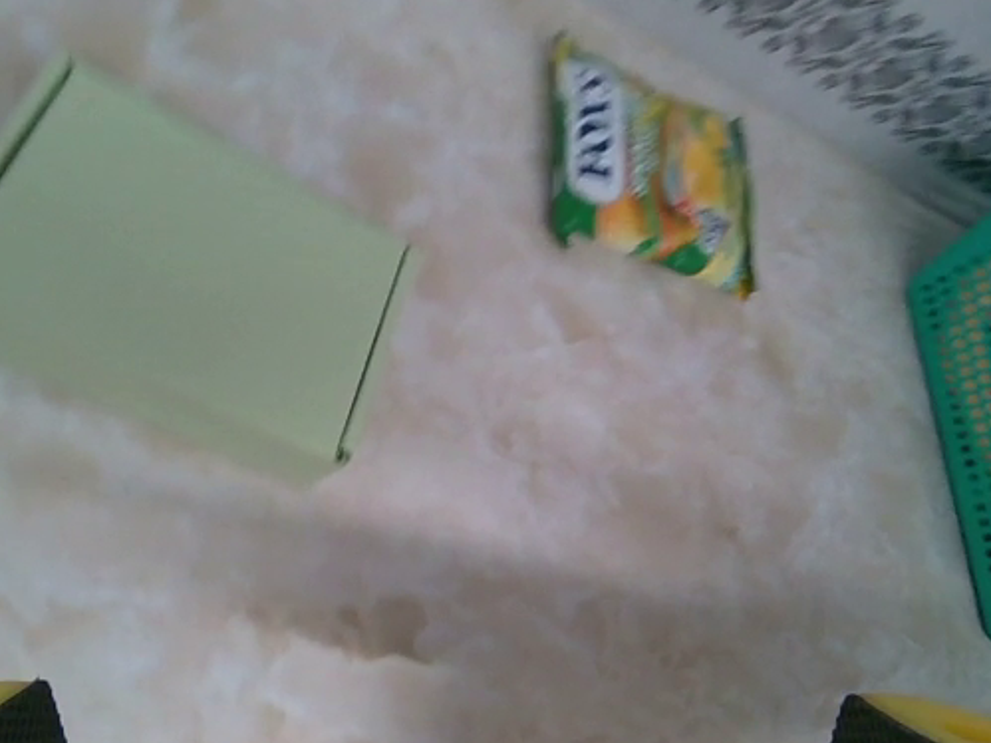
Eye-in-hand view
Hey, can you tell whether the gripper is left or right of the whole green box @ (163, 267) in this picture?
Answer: right
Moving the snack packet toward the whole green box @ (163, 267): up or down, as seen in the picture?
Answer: down
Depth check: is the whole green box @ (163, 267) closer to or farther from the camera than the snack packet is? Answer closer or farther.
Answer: closer
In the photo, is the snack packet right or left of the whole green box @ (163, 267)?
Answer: right
